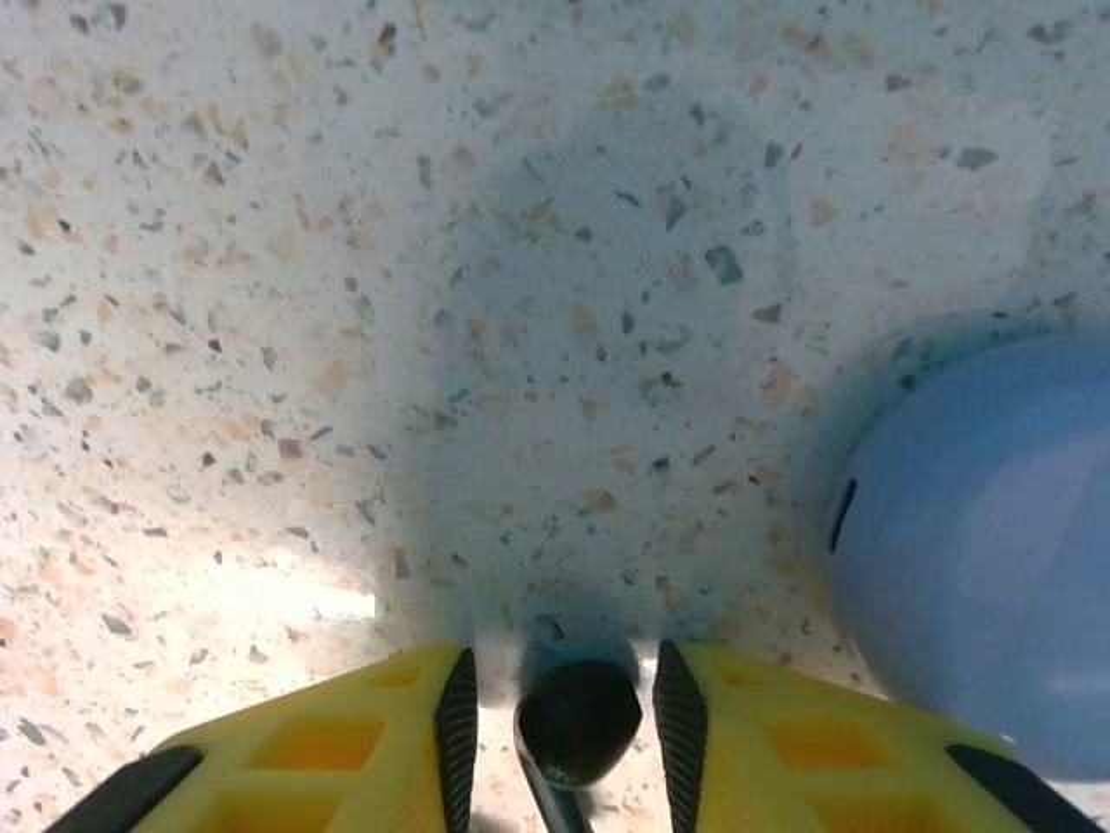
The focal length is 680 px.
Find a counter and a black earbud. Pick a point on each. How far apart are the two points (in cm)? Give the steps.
Counter: pixel (519, 261), depth ≈ 7.9 cm
Black earbud: pixel (580, 721), depth ≈ 8.7 cm
Difference in the image plane ≈ 5.7 cm
Depth difference = 8.7 − 7.9 = 0.8 cm
Straight-line distance = √(difference in the image plane² + depth difference²) = √(5.7² + 0.8²) = 5.8 cm
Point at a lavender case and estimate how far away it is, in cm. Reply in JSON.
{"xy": [989, 556], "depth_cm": 6.5}
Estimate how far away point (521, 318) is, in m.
0.081
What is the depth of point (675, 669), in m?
0.083
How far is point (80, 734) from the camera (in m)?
0.105
